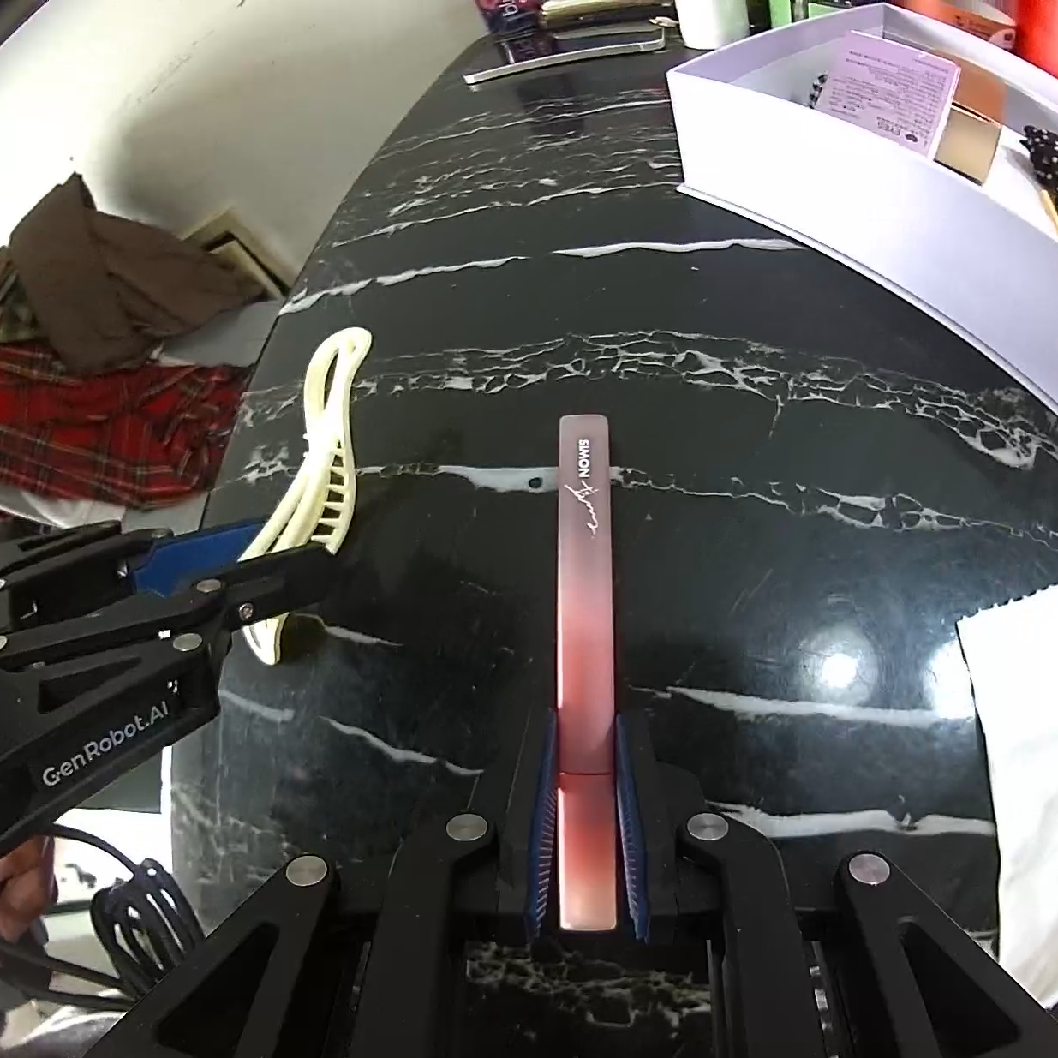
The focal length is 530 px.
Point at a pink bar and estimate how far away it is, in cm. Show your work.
Pixel: (585, 454)
Endpoints: (557, 672), (613, 672)
Apparent size = 613 − 557 = 56 px
Real size ≈ 1.3 cm
Depth = focal length × real size / apparent size = 530 × 1.3 / 56 = 12.3 cm
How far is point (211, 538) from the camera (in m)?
0.136
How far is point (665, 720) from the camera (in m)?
0.127
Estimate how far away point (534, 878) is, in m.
0.070
